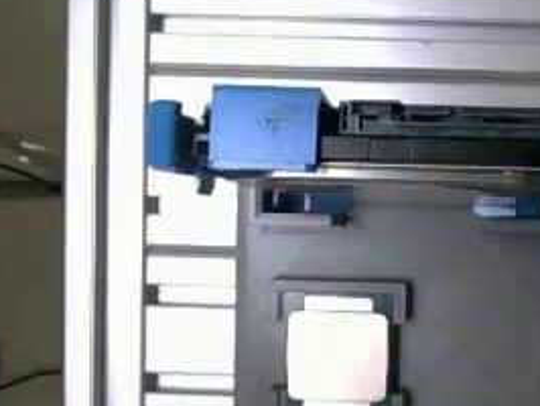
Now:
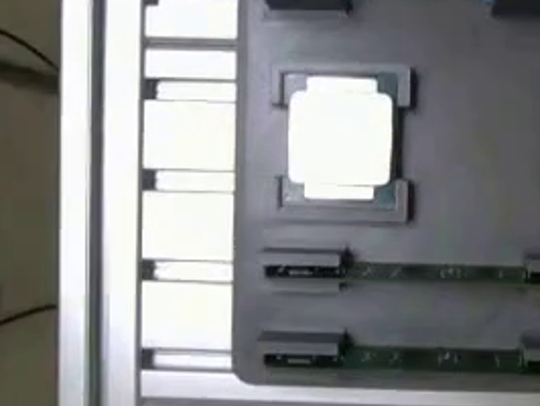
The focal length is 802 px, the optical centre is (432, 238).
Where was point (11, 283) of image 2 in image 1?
[13, 345]
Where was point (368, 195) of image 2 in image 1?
out of view
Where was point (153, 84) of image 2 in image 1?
[154, 288]
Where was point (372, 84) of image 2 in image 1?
[368, 303]
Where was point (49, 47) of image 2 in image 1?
[50, 113]
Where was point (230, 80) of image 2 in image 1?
[229, 285]
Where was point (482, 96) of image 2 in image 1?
[475, 307]
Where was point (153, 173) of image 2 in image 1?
[155, 374]
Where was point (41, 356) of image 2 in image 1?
out of view
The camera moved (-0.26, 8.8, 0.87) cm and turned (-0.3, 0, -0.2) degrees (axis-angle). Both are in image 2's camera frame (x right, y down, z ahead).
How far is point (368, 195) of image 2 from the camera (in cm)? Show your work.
Same point in image 1: out of view, so can't triangulate
Depth by eye ≈ 32.9 cm
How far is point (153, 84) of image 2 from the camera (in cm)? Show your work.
Same point in image 1: (154, 288)
Lens distortion: small
With the camera's turn undone = (154, 288) rotated by (0.3, 0, 0.2) degrees = (154, 283)
Parallax in y = 283 - 84 = 199 px
Pixels from centre = 283 - 238 = 45 px
Depth = (focal length · move down - pixels from centre · move ahead) / parallax = (802 · 8.8 - 45 · 0.87) / 199 = (7057.6 - 39.15) / 199 = 7018.45 / 199 = 35.3 cm
